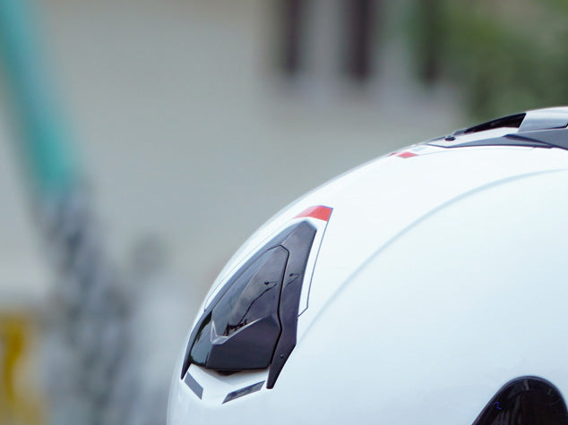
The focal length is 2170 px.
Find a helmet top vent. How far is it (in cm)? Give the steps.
Pixel: (255, 310)
Opposite edges: (217, 370), (310, 224)
Span in the image = √((310 - 217)² + (370 - 224)²) = 173 px
True span ≈ 7.0 cm
Depth = focal length · true span / span in the image = 2170 · 7.0 / 173 = 87.8 cm
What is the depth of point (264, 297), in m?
0.875
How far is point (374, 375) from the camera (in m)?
0.855
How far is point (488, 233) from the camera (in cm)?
88.7
